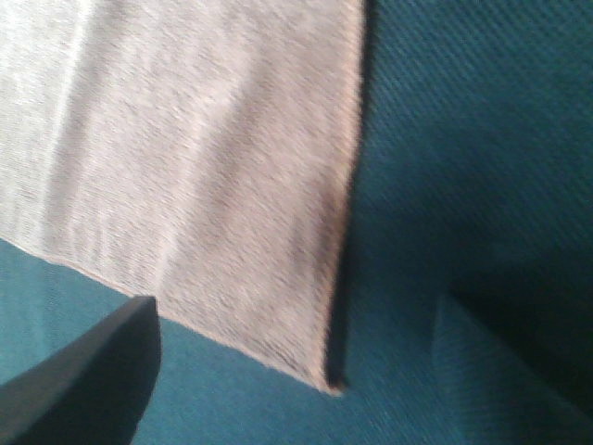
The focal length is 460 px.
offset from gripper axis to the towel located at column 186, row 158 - Left: 3.6 cm, up: 3.2 cm
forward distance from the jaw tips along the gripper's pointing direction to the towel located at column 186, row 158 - 5.1 cm
